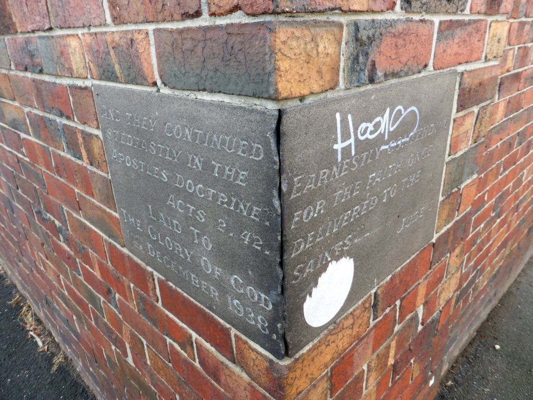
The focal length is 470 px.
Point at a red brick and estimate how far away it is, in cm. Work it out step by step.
Pixel: (386, 49)
Endpoints: (346, 61), (433, 36)
Span in the image = sqrt((433 - 346)**2 + (61 - 36)**2) = 91 px
True span ~ 11.8 cm
Distance from the camera = focal length * true span / span in the image = 470 * 11.8 / 91 = 60.9 cm
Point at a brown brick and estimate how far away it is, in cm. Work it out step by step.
Pixel: (261, 57)
Endpoints: (157, 58), (339, 58)
Span in the image = 339 - 157 = 182 px
True span ~ 20.4 cm
Distance from the camera = focal length * true span / span in the image = 470 * 20.4 / 182 = 52.7 cm
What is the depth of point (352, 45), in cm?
56.7
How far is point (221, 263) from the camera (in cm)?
65.2
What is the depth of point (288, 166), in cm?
52.7
